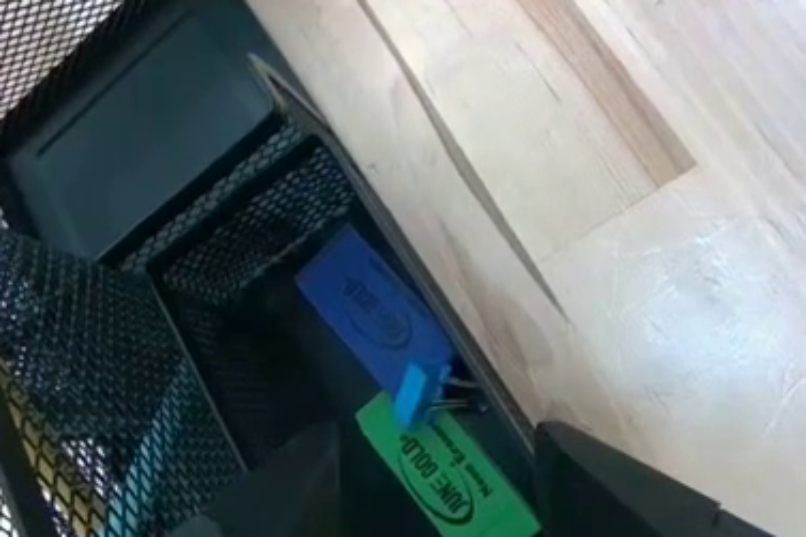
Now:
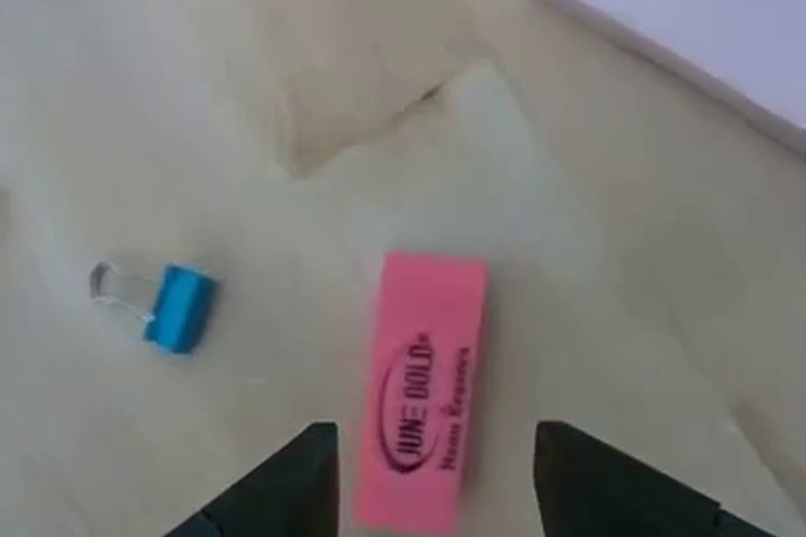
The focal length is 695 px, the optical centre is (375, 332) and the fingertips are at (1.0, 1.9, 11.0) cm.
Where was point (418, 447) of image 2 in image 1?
out of view
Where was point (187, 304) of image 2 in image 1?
out of view
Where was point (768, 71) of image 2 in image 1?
out of view
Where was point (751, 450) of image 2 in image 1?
out of view
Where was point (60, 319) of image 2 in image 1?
[788, 24]
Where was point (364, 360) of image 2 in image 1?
out of view
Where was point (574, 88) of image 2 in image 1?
out of view
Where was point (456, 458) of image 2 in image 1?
out of view
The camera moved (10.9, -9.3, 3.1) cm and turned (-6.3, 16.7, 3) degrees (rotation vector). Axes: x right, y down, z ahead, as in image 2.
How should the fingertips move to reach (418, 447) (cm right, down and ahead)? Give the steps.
Same point in image 1: out of view, so can't triangulate
Depth ~ 13.3 cm
Right of the camera = (x - centre x) * depth / focal length = (418 - 375) * 13.3 / 695 = 0.8 cm
Down from the camera = (y - centre y) * depth / focal length = (447 - 332) * 13.3 / 695 = 2.2 cm
Offset = (right, down, depth) - fingertips = (0.8, 2.2, 13.3) - (1.0, 1.9, 11.0) = (-0.2, 0.3, 2.3) cm
Is that point where the fingertips would close? no
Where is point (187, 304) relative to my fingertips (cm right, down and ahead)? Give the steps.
Same point in image 1: out of view, so can't triangulate
Depth ~ 13.4 cm
Right of the camera = (x - centre x) * depth / focal length = (187 - 375) * 13.4 / 695 = -3.6 cm
Down from the camera = (y - centre y) * depth / focal length = (304 - 332) * 13.4 / 695 = -0.5 cm
Offset = (right, down, depth) - fingertips = (-3.6, -0.5, 13.4) - (1.0, 1.9, 11.0) = (-4.6, -2.4, 2.4) cm
Is that point where the fingertips would close? no
